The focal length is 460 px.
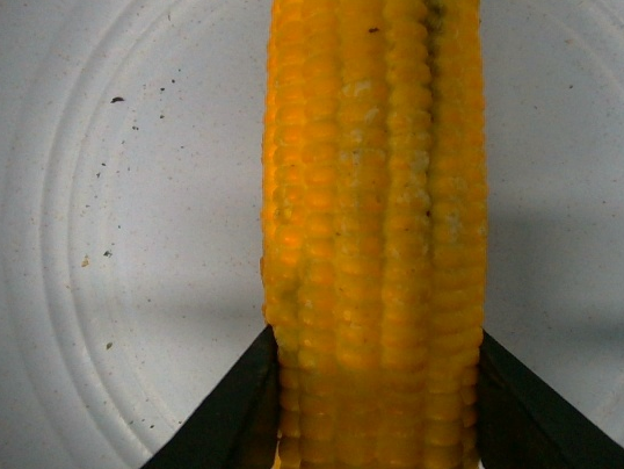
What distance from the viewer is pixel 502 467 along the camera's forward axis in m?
0.079

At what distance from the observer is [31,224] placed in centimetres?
13.1

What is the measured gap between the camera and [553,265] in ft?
0.400

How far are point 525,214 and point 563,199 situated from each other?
1.0 centimetres

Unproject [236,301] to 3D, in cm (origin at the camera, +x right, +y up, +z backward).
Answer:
(-2.2, -1.9, -13.3)

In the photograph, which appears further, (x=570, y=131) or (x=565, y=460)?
(x=570, y=131)

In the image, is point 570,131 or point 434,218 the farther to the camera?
point 570,131

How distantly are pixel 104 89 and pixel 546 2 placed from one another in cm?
12.1

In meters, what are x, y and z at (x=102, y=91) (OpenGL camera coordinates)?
(-0.059, 0.040, -0.131)

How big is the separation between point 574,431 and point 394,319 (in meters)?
0.031

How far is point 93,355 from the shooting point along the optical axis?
13.9 centimetres

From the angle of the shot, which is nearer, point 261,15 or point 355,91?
point 355,91

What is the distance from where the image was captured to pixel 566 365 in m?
0.124

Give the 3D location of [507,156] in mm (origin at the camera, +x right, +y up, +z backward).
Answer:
(52, 21, -121)

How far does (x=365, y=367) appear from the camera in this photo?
0.269 feet

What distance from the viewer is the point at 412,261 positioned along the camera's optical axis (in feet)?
0.260

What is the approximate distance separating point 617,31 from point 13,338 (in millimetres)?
180

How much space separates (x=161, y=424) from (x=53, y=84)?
101 millimetres

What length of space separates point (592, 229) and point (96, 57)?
0.465 feet

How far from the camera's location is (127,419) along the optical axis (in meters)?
0.139

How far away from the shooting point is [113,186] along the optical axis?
136mm
